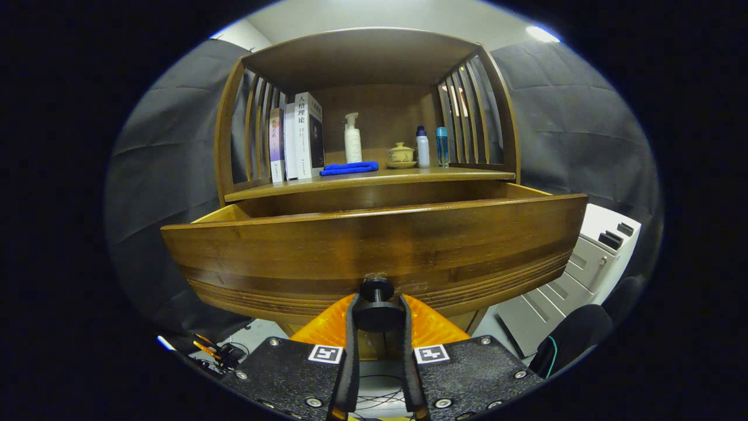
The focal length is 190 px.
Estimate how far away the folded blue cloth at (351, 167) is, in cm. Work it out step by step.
True size ≈ 14.2 cm
Opposite edges: (321, 171), (378, 165)
Apparent size = √((378 − 321)² + (171 − 165)²) = 57 px
Depth = focal length × true size ÷ apparent size = 190 × 14.2 ÷ 57 = 47.3 cm
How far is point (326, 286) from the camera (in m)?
0.155
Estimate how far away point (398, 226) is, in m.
0.141
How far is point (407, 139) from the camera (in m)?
0.578
